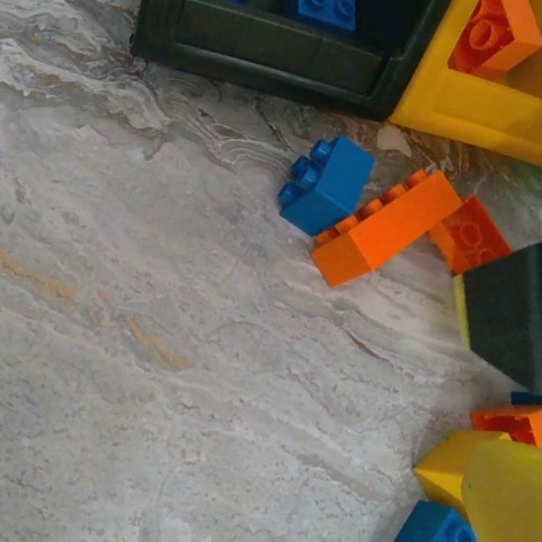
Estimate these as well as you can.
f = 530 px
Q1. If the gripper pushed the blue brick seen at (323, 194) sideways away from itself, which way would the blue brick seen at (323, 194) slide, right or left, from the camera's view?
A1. right

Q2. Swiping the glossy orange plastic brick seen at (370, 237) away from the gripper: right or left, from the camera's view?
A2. right

